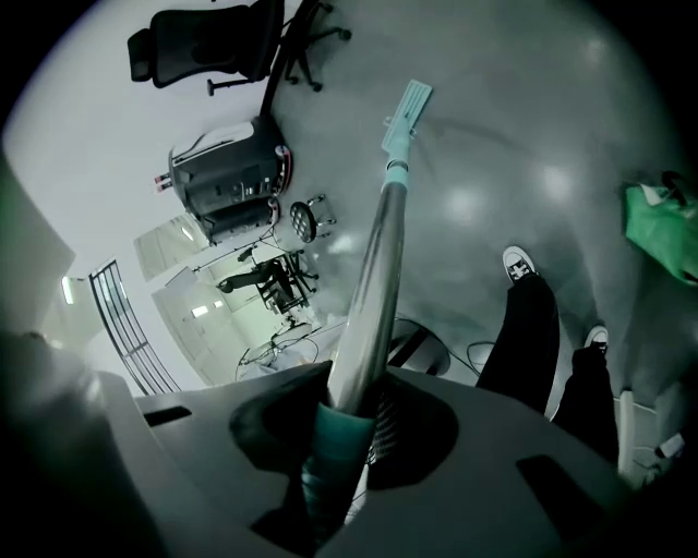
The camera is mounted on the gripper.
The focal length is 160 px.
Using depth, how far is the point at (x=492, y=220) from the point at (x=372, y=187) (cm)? ~63.0 centimeters.
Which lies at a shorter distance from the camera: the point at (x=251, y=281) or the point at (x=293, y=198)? The point at (x=293, y=198).
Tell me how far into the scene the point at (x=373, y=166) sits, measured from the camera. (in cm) ~78.4 centimeters.
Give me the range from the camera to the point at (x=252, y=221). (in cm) ~198.1 centimeters.
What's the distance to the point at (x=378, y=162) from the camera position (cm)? ~75.2 centimeters.
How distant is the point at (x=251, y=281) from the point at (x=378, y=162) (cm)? ~191.0 centimeters.
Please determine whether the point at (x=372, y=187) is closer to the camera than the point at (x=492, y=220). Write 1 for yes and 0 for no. 0
